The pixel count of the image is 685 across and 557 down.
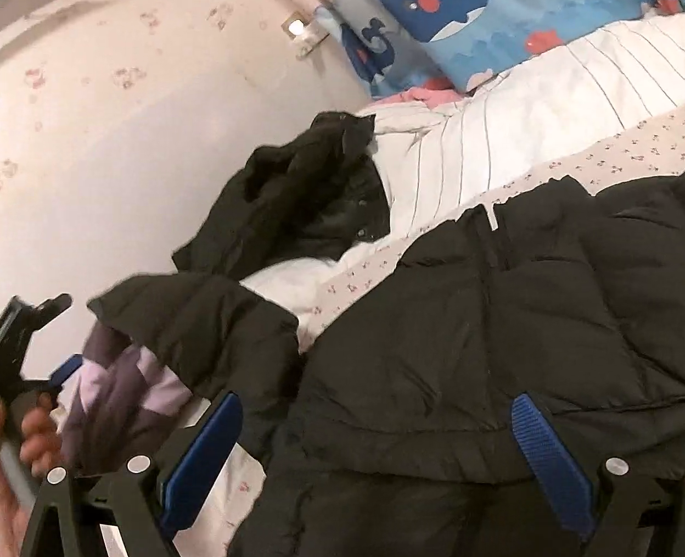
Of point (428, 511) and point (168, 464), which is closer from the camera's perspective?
point (168, 464)

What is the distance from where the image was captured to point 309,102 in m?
1.123

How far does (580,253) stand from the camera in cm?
25.0

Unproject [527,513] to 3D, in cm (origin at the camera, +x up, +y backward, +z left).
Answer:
(-12.2, -12.5, -9.4)

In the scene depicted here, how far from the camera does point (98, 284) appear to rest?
69.8cm

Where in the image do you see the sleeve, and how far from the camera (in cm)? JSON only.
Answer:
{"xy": [201, 326], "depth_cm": 43.5}

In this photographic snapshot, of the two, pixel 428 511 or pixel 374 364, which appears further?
pixel 374 364

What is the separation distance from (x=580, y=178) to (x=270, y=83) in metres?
1.146

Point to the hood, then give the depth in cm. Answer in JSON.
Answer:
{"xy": [300, 189], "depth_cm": 62.0}

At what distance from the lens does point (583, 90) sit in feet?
1.322

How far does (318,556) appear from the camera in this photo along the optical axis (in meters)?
0.190

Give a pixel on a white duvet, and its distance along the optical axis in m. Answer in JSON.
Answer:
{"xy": [514, 106], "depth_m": 0.536}

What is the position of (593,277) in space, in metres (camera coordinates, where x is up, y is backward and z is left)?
(0.004, -0.221, -0.203)

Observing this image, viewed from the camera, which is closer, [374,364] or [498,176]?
[374,364]

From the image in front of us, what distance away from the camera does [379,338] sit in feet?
1.185

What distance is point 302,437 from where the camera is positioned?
308 millimetres

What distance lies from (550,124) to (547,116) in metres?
0.030

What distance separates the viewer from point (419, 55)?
781 mm

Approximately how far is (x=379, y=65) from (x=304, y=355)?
2.875 ft

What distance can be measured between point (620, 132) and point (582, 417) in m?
0.428
